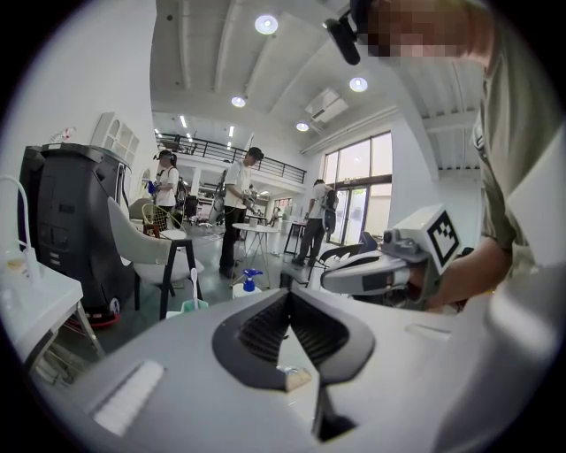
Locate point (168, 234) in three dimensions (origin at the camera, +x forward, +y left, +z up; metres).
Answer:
(1.082, 1.161, -0.106)

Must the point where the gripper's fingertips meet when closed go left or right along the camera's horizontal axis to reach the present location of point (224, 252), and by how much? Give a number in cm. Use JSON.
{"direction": "left", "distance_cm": 77.8}

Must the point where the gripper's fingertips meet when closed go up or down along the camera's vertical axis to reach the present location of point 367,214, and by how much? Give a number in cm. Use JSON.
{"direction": "up", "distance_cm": 40.1}

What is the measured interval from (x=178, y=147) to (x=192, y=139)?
2.308ft

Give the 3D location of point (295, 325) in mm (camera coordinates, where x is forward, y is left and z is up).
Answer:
(95, -9, -83)

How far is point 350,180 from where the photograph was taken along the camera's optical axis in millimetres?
4850

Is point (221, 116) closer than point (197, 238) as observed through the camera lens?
No

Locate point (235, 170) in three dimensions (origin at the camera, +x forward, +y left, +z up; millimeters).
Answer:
(1463, 581, 640)

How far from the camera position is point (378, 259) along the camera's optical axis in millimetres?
168

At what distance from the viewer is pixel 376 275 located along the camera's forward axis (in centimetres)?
12.7

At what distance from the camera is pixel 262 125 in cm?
507.6

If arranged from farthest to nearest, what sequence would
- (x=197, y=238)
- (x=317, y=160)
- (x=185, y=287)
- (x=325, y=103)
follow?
(x=317, y=160) → (x=325, y=103) → (x=197, y=238) → (x=185, y=287)

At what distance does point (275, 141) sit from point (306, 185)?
2.625m

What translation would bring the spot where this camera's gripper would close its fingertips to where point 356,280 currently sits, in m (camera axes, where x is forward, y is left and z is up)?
(0.023, -0.073, -0.009)

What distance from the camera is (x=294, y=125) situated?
5460mm

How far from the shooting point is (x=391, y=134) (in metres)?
3.010

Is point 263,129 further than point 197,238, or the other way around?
point 263,129

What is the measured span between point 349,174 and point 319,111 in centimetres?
267.3

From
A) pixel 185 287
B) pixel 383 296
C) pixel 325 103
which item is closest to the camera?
pixel 383 296

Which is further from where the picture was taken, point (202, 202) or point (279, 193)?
point (279, 193)

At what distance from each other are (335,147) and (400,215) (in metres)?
4.003

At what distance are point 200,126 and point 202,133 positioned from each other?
0.290 m

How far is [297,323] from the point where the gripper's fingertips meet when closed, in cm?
3.2

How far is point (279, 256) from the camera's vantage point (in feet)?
9.235

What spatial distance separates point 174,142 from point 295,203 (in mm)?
6251

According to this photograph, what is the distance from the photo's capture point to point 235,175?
4.777 feet

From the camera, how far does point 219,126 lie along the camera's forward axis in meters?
4.675
